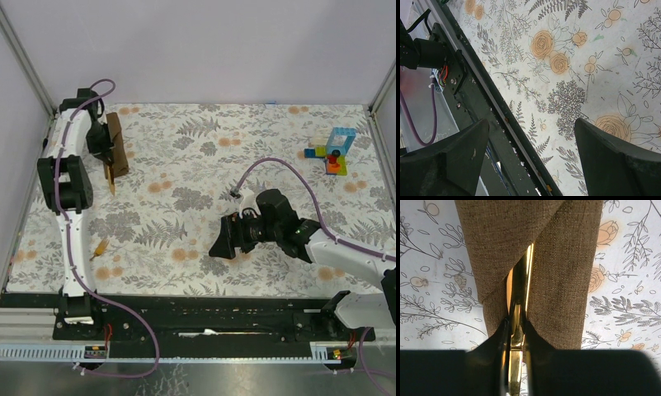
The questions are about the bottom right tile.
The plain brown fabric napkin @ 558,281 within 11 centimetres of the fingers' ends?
Yes

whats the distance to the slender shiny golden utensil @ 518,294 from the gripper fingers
0.038 metres

